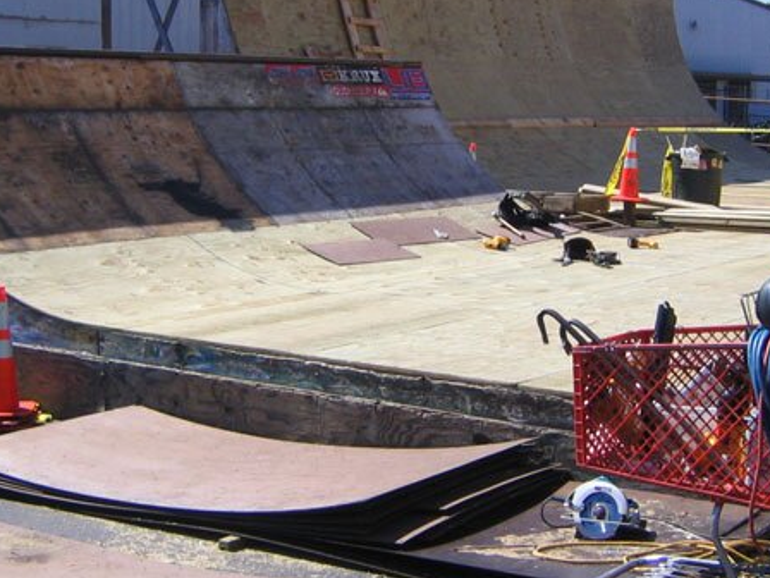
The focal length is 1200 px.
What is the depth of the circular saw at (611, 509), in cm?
524.6
